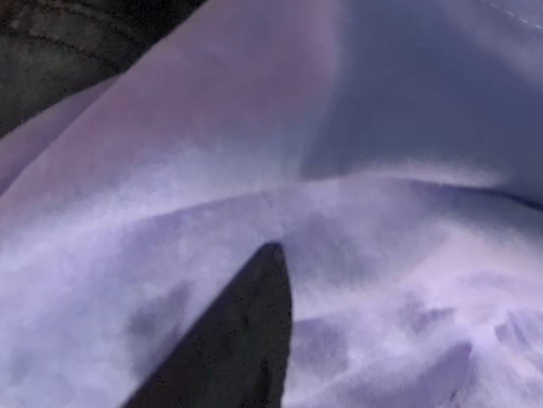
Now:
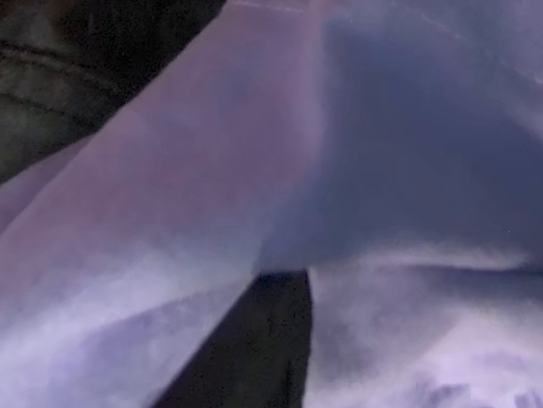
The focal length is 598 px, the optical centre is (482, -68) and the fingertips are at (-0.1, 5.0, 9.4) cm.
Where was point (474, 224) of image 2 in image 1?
[469, 146]
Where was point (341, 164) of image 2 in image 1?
[355, 89]
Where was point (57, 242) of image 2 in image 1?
[108, 142]
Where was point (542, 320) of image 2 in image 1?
[523, 246]
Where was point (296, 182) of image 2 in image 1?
[317, 101]
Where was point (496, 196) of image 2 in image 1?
[487, 123]
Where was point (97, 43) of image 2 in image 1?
out of view
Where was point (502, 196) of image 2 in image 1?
[493, 123]
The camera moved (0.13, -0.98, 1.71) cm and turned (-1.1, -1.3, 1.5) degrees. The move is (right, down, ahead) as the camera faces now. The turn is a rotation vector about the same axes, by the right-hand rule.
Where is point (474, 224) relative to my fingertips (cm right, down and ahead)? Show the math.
Match in image 1: (469, 146)
Lens distortion: small
Corrected for the turn = (469, 146) rotated by (1.1, 1.3, -1.5) degrees = (488, 133)
Shift in y = 133 - 224 = -91 px
Pixels from centre = 133 - (-68) = 201 px
Depth = (focal length * move down - pixels from centre * move ahead) / shift = (598 * (-0.98) - 201 * 1.71) / (-91) = (-586.04 - 343.71) / (-91) = -929.75 / (-91) = 10.2 cm
Right of the camera ≈ -0.1 cm
Down from the camera ≈ 4.7 cm
From the fingertips = (right, down, depth) - fingertips = (-0.1, 4.7, 10.2) - (-0.1, 5.0, 9.4) = (0.0, -0.3, 0.8) cm
Is that point where the fingertips would close? maybe
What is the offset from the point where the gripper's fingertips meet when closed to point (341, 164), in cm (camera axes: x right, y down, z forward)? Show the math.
Match in image 1: (355, 89)
Lens distortion: small
Corrected for the turn = (355, 89) rotated by (1.1, 1.3, -1.5) degrees = (374, 79)
Shift in y = 79 - 164 = -85 px
Pixels from centre = 79 - (-68) = 147 px
Depth = (focal length * move down - pixels from centre * move ahead) / shift = (598 * (-0.98) - 147 * 1.71) / (-85) = (-586.04 - 251.37) / (-85) = -837.41 / (-85) = 9.9 cm
Right of the camera ≈ -2.3 cm
Down from the camera ≈ 3.6 cm
From the fingertips = (right, down, depth) - fingertips = (-2.3, 3.6, 9.9) - (-0.1, 5.0, 9.4) = (-2.2, -1.4, 0.5) cm
Is that point where the fingertips would close? maybe
